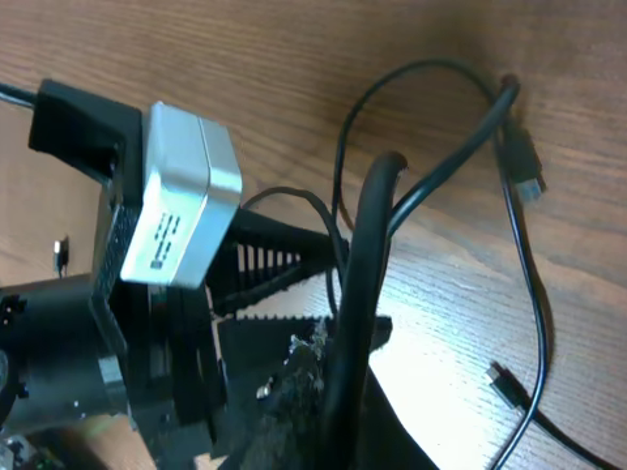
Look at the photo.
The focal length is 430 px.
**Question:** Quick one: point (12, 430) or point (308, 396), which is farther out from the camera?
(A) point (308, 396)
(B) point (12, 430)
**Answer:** B

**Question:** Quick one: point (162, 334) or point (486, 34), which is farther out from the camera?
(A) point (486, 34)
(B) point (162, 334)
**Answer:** A

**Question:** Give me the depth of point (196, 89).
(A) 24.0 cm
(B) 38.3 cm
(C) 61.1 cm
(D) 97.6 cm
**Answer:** B

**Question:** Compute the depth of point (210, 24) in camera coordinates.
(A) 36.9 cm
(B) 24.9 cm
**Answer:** A

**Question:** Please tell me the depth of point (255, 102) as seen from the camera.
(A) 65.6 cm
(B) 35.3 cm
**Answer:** B

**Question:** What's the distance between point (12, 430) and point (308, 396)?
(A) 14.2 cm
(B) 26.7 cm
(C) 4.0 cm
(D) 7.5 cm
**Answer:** A

